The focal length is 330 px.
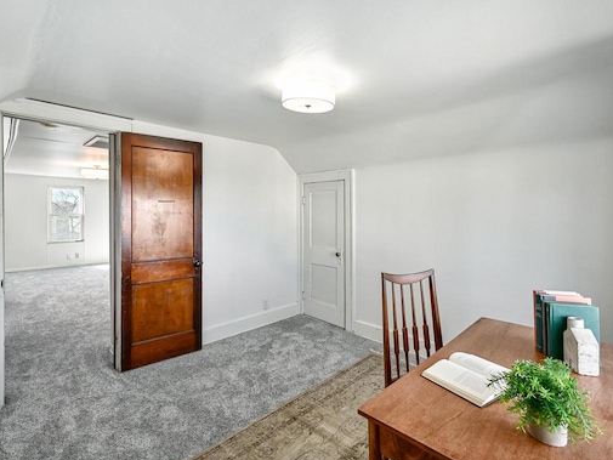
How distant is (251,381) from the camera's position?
2.80m

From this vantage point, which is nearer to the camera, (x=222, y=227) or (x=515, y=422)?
(x=515, y=422)

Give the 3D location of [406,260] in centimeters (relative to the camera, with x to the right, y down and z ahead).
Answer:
(103, 31, 355)

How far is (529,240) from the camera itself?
2.78 metres

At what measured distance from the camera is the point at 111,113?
2.75 metres

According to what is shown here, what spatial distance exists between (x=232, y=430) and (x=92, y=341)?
2.30m

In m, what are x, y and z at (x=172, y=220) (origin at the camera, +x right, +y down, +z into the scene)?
(-1.32, -0.10, 3.17)

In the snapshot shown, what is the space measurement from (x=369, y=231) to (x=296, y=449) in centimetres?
234

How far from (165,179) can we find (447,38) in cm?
256

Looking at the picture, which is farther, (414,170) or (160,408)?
(414,170)

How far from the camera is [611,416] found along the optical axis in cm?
117

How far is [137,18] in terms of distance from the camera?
136cm

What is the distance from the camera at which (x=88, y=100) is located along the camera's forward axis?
239 centimetres

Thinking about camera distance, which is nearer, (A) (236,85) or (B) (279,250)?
(A) (236,85)

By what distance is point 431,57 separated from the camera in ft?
5.90

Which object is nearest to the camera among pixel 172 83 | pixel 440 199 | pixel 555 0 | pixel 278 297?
pixel 555 0

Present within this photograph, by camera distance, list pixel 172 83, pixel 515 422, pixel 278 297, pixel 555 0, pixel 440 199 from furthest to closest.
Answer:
pixel 278 297 → pixel 440 199 → pixel 172 83 → pixel 555 0 → pixel 515 422

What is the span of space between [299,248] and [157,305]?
2025 millimetres

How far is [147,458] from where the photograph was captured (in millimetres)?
1921

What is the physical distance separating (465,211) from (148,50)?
2.80 m

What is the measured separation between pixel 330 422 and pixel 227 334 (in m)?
1.83

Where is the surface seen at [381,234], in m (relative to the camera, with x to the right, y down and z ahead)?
(0.82, 0.05, 3.71)

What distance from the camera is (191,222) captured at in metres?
3.30
